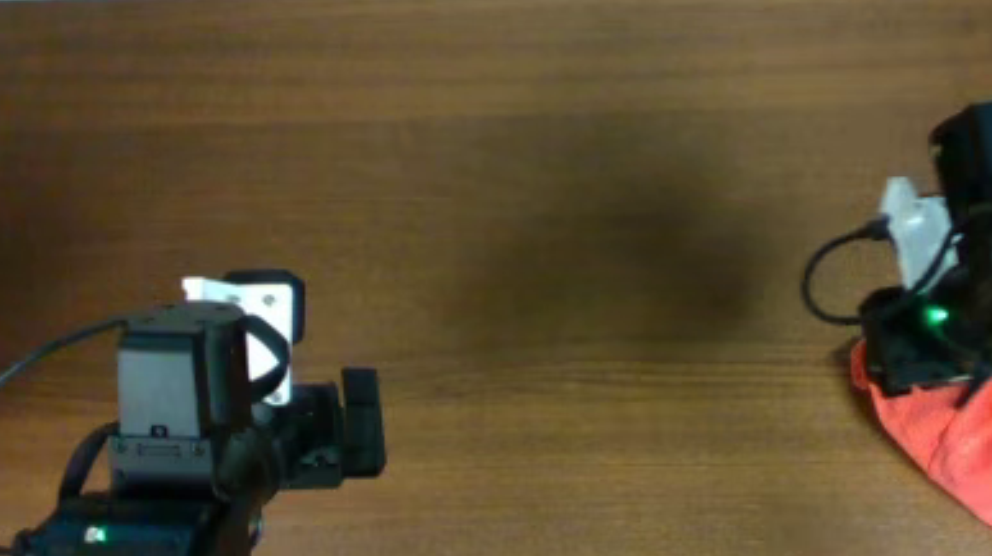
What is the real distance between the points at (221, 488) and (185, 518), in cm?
4.9
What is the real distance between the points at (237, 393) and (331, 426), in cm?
10.2
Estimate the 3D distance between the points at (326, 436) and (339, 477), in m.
0.026
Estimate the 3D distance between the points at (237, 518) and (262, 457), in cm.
8.1
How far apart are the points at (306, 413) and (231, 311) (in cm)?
10.8
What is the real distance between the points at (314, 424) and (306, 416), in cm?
0.6
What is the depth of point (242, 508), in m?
0.564
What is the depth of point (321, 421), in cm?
68.4
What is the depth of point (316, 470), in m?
0.692
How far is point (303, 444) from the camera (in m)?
0.688
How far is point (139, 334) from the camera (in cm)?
55.1
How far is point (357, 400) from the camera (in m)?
0.708
